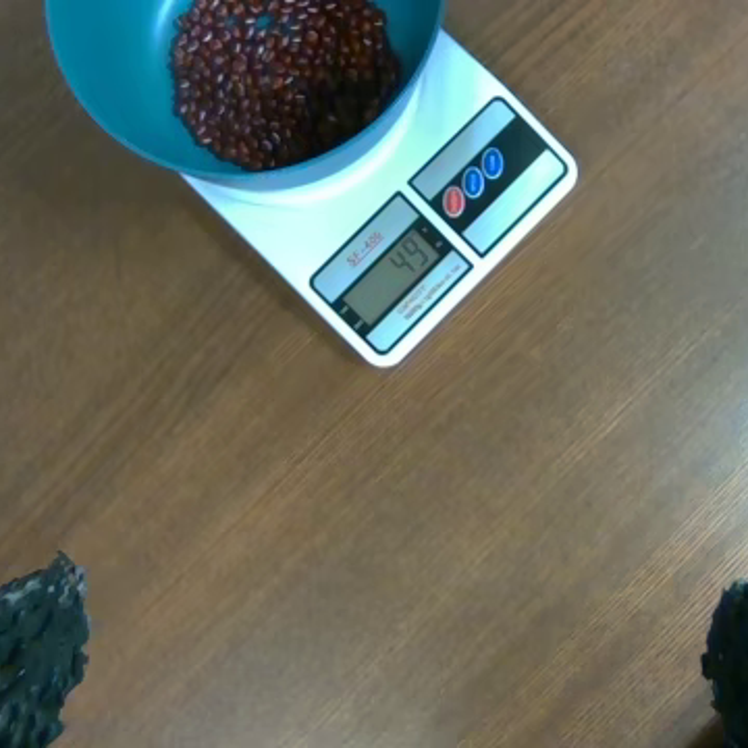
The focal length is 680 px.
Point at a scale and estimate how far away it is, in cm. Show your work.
Location: (387, 237)
Edges: (285, 277), (491, 75)
Size in the image = sqrt((491 - 285)^2 + (277 - 75)^2) = 289 px
Physical size: about 15.2 cm
Depth = focal length * physical size / size in the image = 680 * 15.2 / 289 = 35.8 cm
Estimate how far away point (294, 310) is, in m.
0.370
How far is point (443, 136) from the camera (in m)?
0.353
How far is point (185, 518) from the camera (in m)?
0.361
